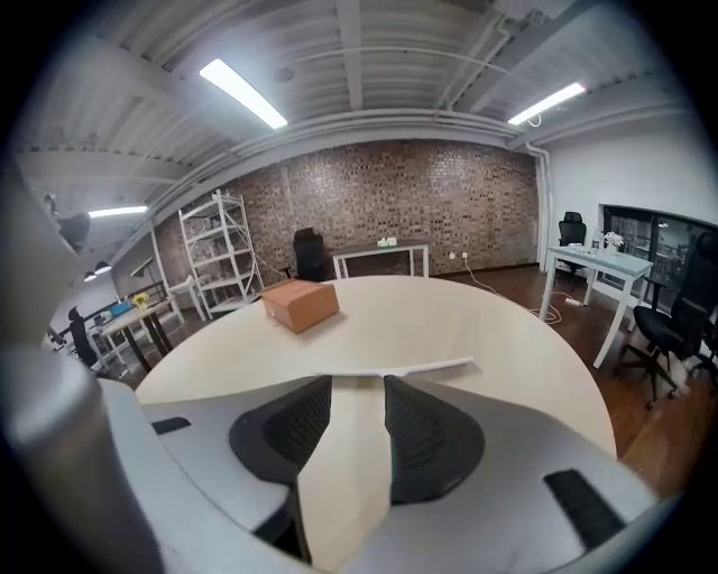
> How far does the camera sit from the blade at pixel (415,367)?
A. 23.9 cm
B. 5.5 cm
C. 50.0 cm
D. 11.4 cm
A.
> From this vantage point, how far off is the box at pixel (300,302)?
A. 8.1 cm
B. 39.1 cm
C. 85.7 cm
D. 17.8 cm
B.
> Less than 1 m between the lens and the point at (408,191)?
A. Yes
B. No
B.
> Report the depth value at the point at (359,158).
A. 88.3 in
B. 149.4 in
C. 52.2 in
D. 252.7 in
A.
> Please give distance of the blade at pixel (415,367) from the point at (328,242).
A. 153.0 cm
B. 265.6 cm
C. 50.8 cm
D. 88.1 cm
B.
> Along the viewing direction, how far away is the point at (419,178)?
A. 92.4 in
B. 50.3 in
A.
